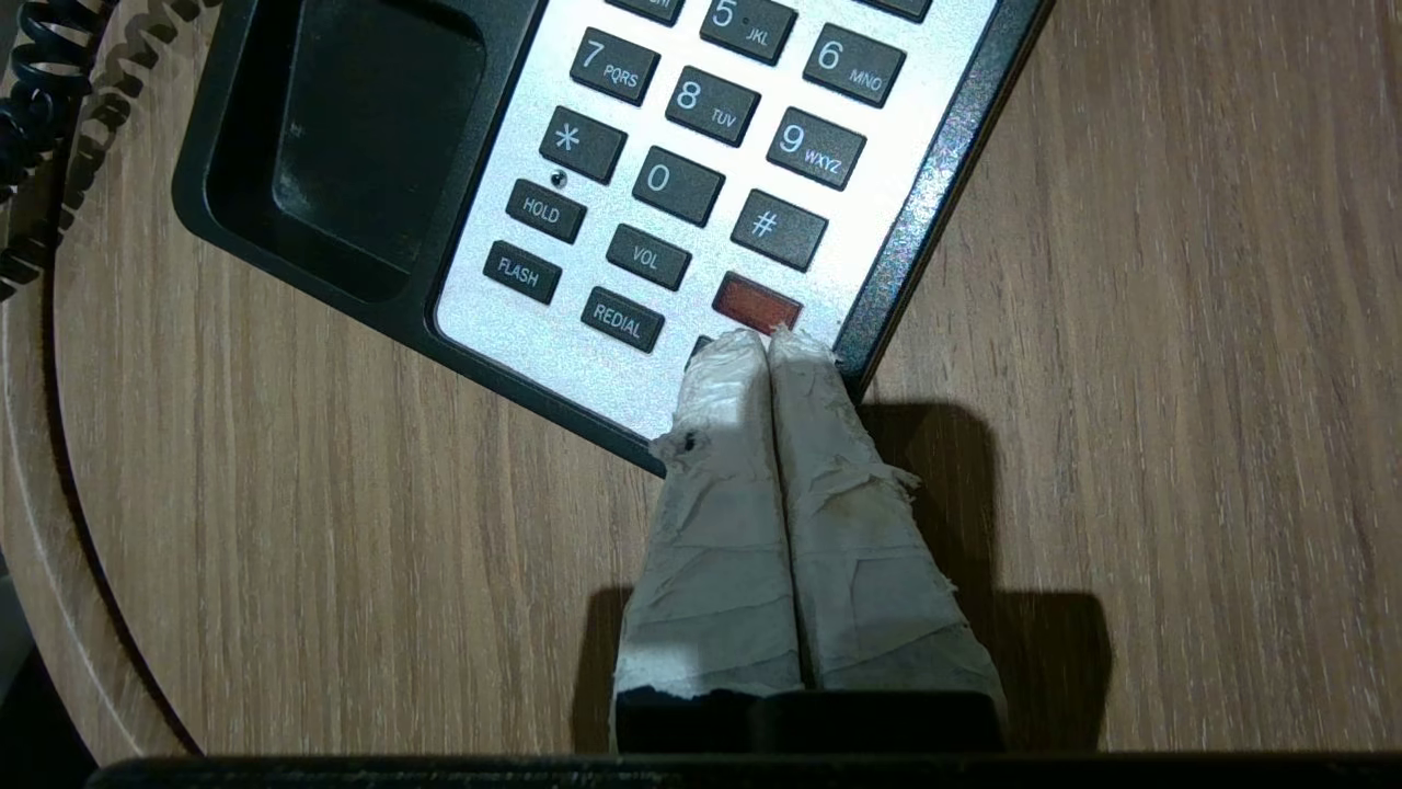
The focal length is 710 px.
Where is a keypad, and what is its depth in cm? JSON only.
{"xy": [713, 105], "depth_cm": 12.6}
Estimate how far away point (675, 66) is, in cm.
12.8
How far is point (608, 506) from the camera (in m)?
0.152
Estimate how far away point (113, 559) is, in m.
0.185
